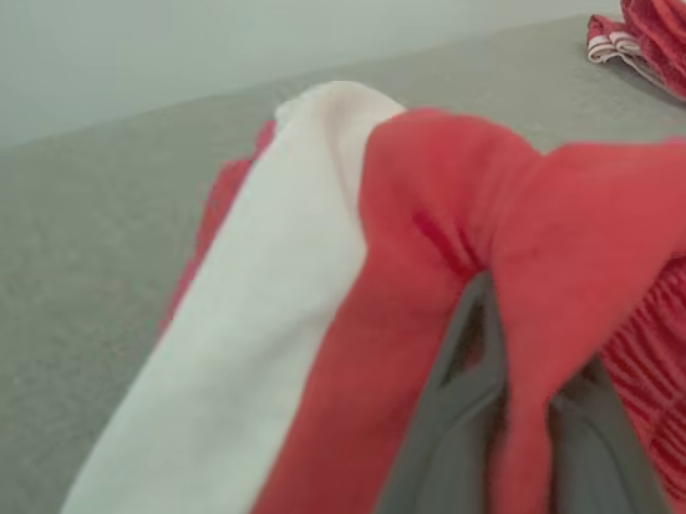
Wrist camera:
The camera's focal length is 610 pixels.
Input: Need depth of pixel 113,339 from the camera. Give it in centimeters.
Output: 21.3 cm.
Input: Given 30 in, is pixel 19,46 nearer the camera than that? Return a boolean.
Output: True
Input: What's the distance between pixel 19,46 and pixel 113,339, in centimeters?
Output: 30.8 cm.
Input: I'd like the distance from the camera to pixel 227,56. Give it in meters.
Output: 0.518 m.
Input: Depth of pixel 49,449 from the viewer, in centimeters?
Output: 18.0 cm.
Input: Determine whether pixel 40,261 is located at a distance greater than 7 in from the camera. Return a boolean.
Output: True
